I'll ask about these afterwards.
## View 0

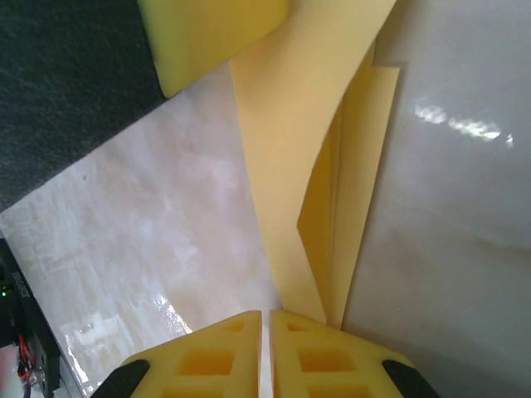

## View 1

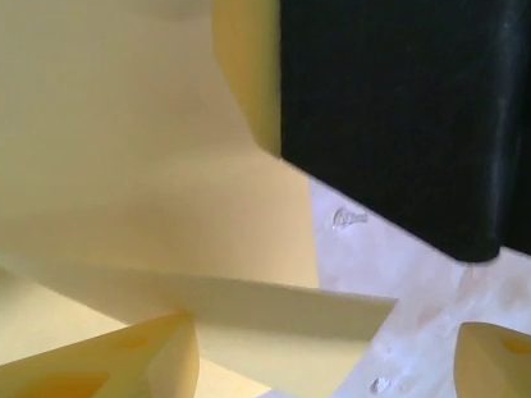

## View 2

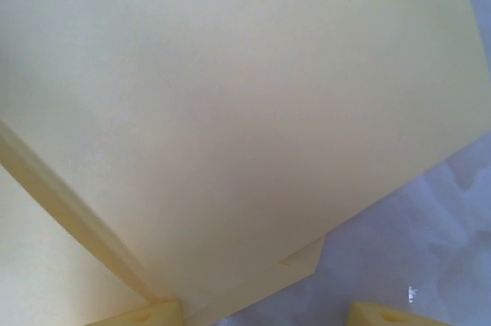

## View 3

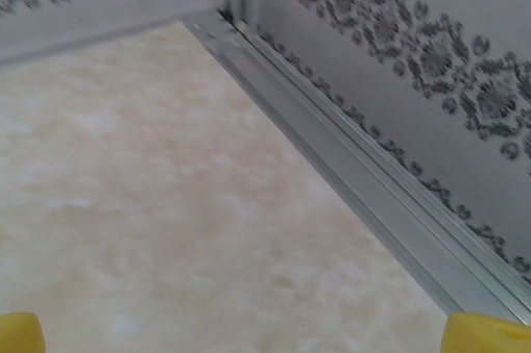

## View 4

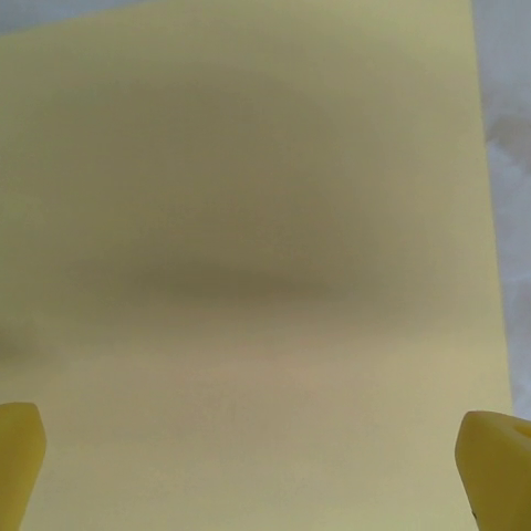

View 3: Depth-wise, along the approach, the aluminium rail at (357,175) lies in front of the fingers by 25.1 centimetres.
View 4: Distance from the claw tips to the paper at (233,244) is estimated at 4.7 centimetres.
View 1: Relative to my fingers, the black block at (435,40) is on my right.
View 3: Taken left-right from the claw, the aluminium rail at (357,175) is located 10.0 centimetres right.
